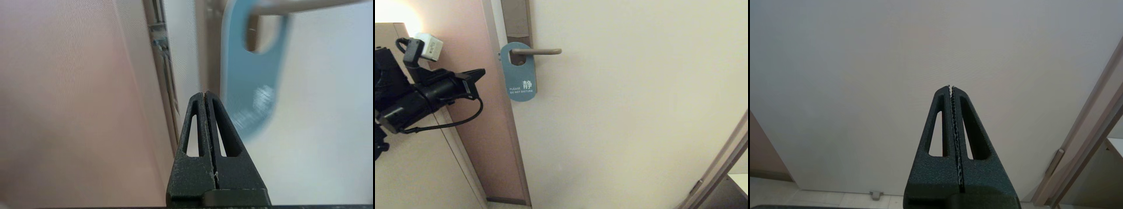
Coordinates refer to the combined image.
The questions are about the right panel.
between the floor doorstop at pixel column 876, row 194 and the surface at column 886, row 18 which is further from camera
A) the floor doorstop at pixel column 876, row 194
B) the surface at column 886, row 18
A) the floor doorstop at pixel column 876, row 194
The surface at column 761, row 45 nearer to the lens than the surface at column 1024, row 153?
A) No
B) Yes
B) Yes
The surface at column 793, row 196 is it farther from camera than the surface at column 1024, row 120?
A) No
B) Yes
B) Yes
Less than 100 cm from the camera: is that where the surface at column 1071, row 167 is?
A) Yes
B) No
A) Yes
